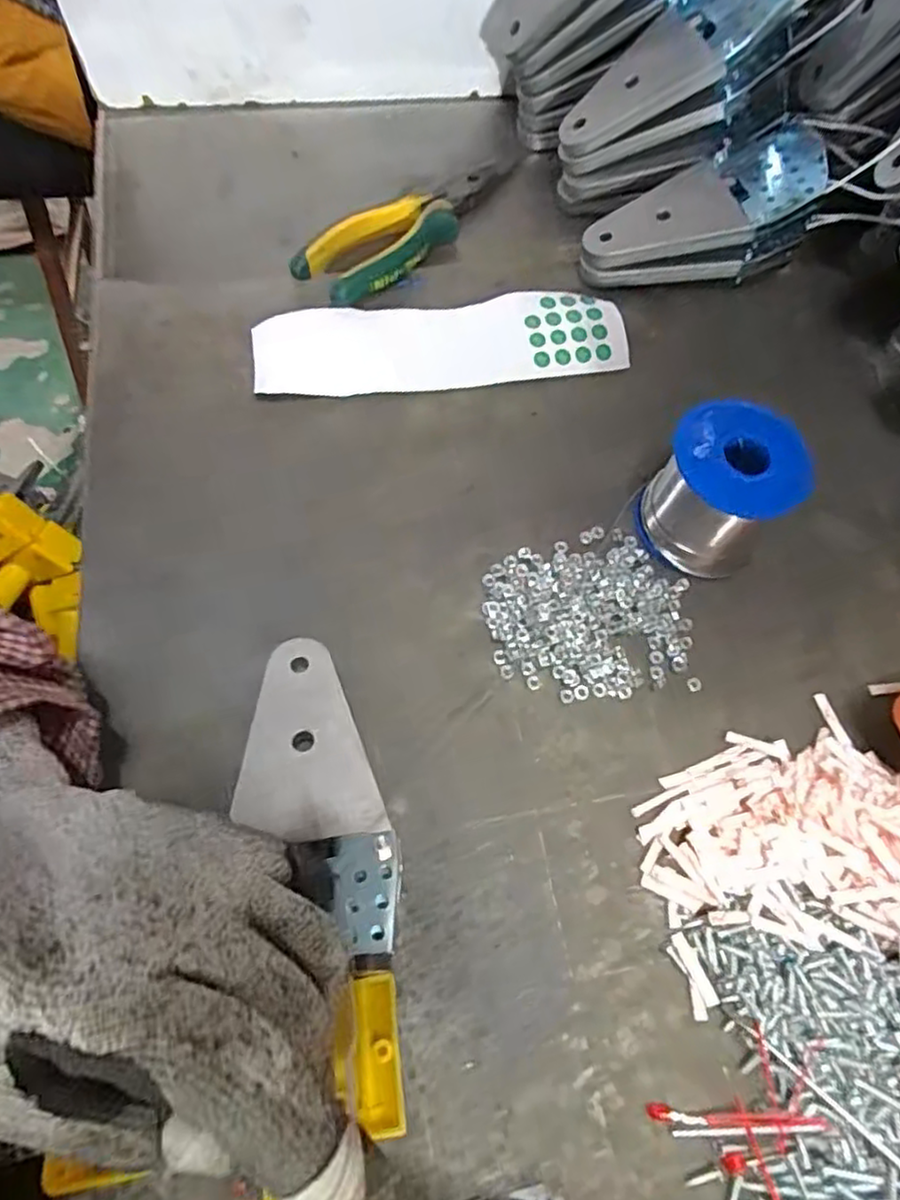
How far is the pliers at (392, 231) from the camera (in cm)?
44.6
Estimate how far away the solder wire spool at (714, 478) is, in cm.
34.1
